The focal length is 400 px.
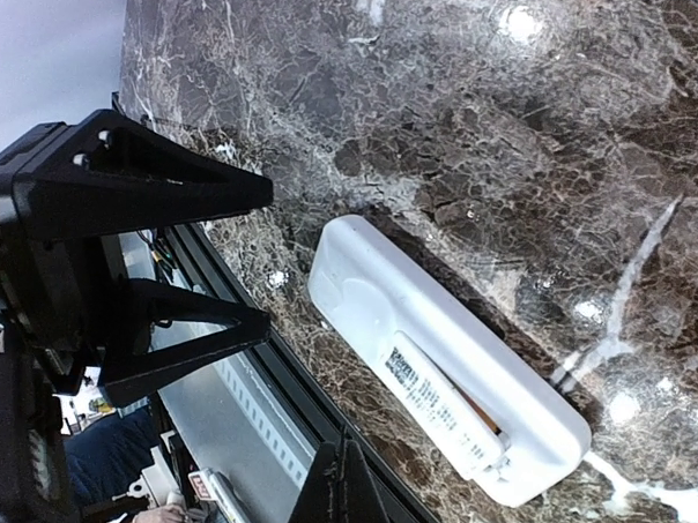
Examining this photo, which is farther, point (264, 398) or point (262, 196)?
point (264, 398)

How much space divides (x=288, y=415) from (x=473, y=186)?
0.694 ft

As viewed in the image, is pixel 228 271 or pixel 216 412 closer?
pixel 228 271

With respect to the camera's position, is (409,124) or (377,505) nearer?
(377,505)

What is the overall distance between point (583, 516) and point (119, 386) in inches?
7.33

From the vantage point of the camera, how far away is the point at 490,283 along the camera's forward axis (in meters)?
0.13

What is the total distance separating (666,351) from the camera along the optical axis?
0.09 metres

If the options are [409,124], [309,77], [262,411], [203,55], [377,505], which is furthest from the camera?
[262,411]

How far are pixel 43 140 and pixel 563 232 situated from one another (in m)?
0.17

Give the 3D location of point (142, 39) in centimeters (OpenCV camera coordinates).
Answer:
(-23.3, -25.2, 35.8)

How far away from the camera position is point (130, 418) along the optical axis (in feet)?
3.44

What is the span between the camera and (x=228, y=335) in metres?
0.15

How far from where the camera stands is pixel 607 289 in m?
0.10

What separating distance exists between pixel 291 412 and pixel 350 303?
0.15m

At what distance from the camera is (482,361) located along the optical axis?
0.385 ft

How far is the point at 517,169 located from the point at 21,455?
0.16 metres

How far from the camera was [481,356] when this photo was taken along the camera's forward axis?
4.65 inches

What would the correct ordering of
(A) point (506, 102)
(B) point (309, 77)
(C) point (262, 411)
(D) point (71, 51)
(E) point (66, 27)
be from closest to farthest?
1. (A) point (506, 102)
2. (B) point (309, 77)
3. (C) point (262, 411)
4. (E) point (66, 27)
5. (D) point (71, 51)

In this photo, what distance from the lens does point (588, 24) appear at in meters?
0.08

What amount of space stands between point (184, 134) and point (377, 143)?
0.716 ft

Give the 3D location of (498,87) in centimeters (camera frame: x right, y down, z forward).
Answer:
(4.7, -5.4, 10.9)

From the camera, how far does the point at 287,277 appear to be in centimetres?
22.3

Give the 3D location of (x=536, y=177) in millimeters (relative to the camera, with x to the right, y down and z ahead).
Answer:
(56, -25, 108)
